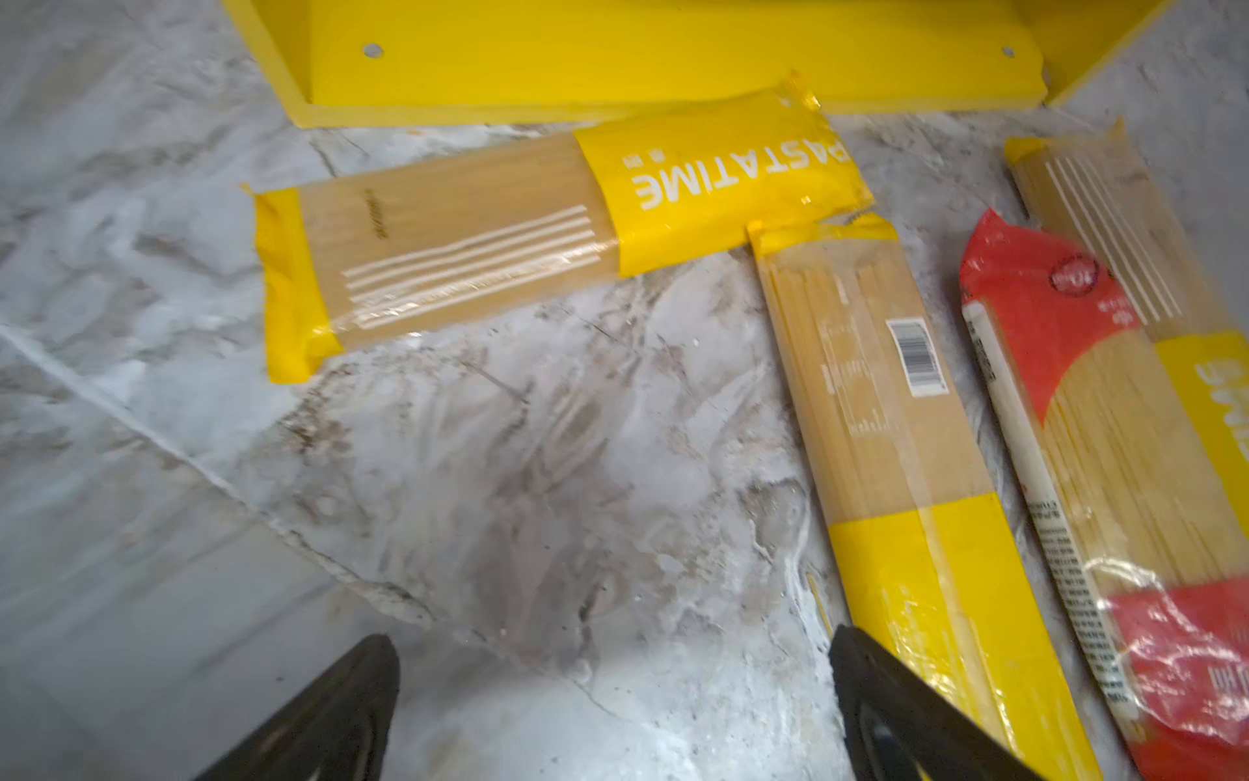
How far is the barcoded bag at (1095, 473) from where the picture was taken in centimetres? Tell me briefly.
Depth: 21.0 centimetres.
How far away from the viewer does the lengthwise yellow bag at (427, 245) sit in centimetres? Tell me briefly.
It's 19.2 centimetres away.
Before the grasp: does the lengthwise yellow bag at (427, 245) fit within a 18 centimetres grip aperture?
yes
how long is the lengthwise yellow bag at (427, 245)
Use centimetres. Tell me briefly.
Approximately 29.1 centimetres.
